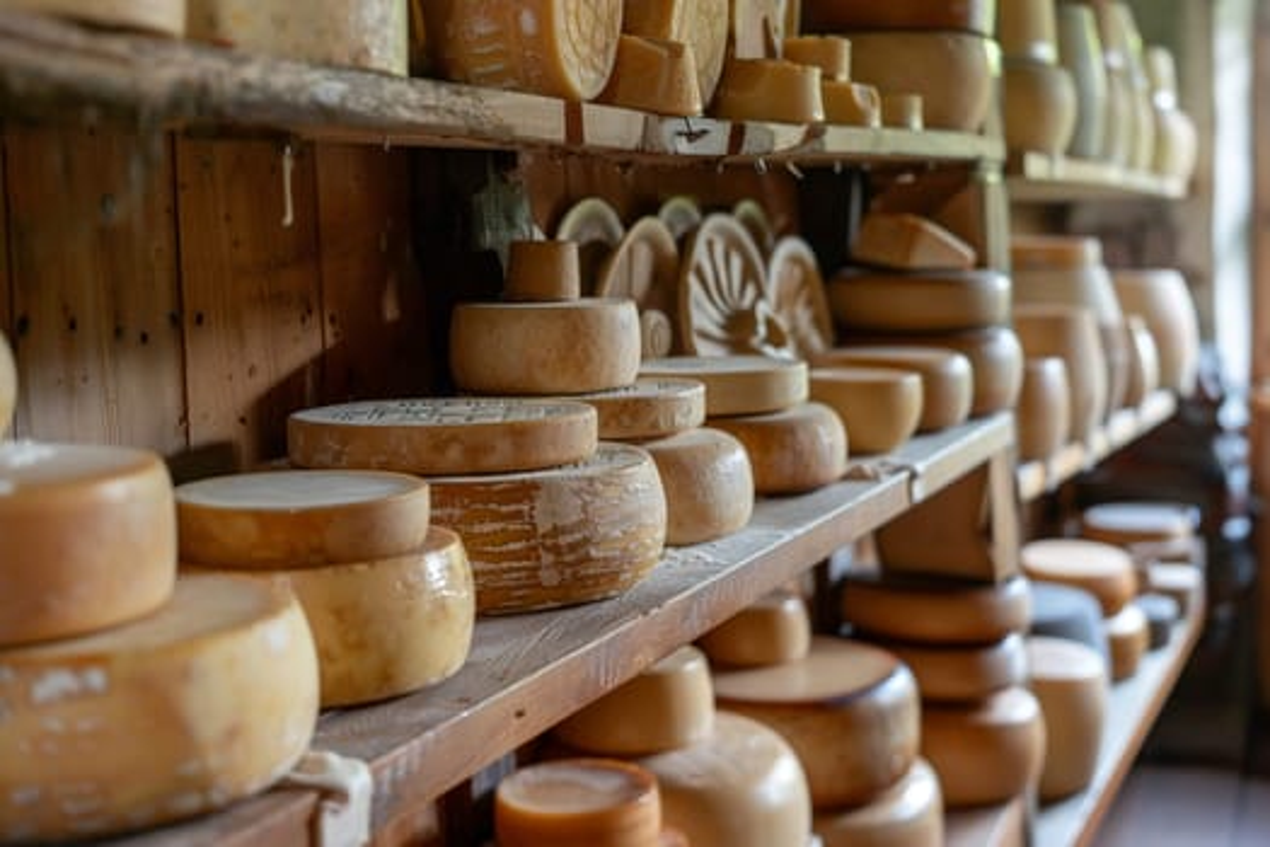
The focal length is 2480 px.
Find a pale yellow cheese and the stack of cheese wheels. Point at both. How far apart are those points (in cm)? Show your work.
Pale yellow cheese: at (443, 434), depth ≈ 224.8 cm
Stack of cheese wheels: at (344, 569), depth ≈ 199.9 cm
Difference in the image plane ≈ 12.4 cm
Depth difference = 224.8 - 199.9 = 24.9 cm
Straight-line distance = sqrt(difference in the image plane^2 + depth difference^2) = sqrt(12.4^2 + 24.9^2) = 27.8 cm
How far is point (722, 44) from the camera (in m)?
2.82
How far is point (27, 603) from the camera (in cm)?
173.2
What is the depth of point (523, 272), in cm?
255.0
